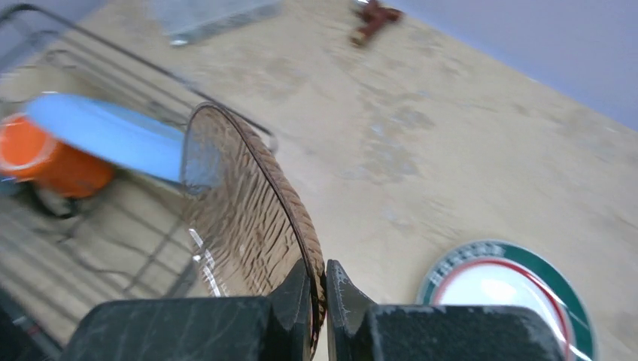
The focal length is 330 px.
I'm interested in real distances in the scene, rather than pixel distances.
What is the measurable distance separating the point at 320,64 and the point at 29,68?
416 mm

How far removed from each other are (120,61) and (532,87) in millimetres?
682

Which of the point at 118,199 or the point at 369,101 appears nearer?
the point at 118,199

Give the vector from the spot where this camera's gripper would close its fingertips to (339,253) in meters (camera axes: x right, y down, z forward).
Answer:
(0.022, 0.054, 0.279)

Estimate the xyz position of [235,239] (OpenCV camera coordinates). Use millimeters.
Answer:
(-49, 30, 177)

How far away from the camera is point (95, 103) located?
1.100 ft

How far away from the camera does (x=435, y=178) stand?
468 mm

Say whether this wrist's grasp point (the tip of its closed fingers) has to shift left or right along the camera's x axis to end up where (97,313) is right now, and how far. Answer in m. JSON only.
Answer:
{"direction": "left", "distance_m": 0.021}

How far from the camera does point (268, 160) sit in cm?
13.8

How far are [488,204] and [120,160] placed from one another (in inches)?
17.54

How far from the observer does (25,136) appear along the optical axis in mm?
354

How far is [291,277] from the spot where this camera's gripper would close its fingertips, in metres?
0.038

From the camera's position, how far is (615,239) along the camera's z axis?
17.29 inches

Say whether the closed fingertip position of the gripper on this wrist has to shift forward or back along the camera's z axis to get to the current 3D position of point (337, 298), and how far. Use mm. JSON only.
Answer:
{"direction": "back", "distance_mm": 58}

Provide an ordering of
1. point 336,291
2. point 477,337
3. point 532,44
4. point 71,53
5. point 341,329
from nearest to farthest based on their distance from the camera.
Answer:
1. point 477,337
2. point 341,329
3. point 336,291
4. point 532,44
5. point 71,53

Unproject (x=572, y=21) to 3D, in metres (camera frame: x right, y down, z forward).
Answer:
(0.350, -0.231, 0.456)

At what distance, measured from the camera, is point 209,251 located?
0.206m

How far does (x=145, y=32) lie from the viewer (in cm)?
56.0

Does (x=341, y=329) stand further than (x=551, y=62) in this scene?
No

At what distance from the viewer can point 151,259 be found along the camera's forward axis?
16.41 inches

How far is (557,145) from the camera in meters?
0.492

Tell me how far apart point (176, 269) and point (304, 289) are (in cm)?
37.2

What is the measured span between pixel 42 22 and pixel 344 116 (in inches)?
20.78

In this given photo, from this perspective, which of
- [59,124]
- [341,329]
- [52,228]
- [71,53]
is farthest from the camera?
[71,53]

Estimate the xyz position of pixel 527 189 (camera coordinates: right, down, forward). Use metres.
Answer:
(0.291, 0.007, 0.464)

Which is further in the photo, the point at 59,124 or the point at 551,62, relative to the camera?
the point at 551,62

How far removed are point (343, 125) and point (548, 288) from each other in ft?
1.115
